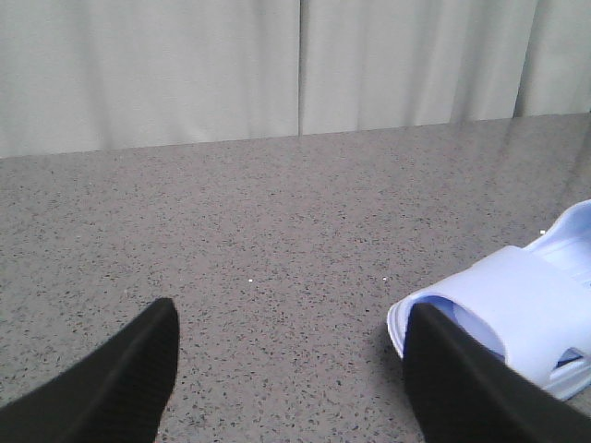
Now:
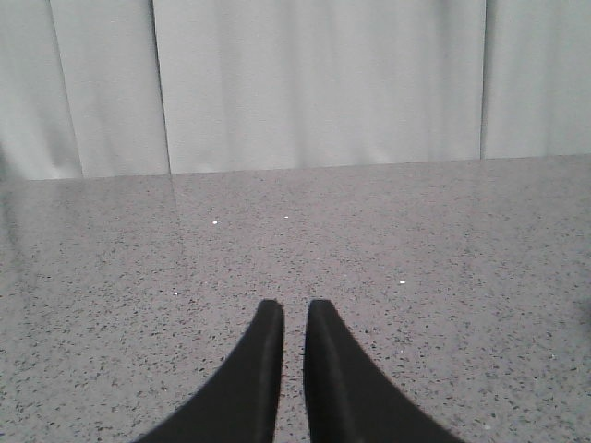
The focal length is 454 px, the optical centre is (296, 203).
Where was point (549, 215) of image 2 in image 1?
[353, 214]
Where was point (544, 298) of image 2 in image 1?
[338, 332]
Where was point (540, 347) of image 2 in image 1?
[329, 402]
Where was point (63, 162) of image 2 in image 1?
out of view
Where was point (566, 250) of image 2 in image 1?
[363, 262]
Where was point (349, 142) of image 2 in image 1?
[161, 119]
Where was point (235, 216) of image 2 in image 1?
[10, 239]
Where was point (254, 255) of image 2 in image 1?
[30, 306]
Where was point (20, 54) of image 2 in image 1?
out of view
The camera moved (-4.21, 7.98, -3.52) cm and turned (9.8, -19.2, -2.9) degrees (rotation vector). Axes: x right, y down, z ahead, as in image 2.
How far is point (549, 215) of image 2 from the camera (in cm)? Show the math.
Match in image 1: (353, 214)
Lens distortion: small
With the camera's turn undone = (353, 214) rotated by (-9.8, 19.2, 2.9) degrees = (521, 307)
Disparity in y = 307 - 215 = 92 px
Pixels from centre = 307 - 203 = 104 px
Depth = (focal length * move down - pixels from centre * move ahead) / disparity = (454 * 7.98 - 104 * (-3.52)) / 92 = (3622.92 - (-366.08)) / 92 = 3989 / 92 = 43.4 cm
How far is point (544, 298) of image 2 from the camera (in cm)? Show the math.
Match in image 1: (338, 332)
Lens distortion: small
With the camera's turn undone = (338, 332) rotated by (-9.8, 19.2, 2.9) degrees = (502, 446)
Disparity in y = 446 - 298 = 148 px
Pixels from centre = 446 - 203 = 243 px
Depth = (focal length * move down - pixels from centre * move ahead) / disparity = (454 * 7.98 - 243 * (-3.52)) / 148 = (3622.92 - (-855.36)) / 148 = 4478.28 / 148 = 30.3 cm
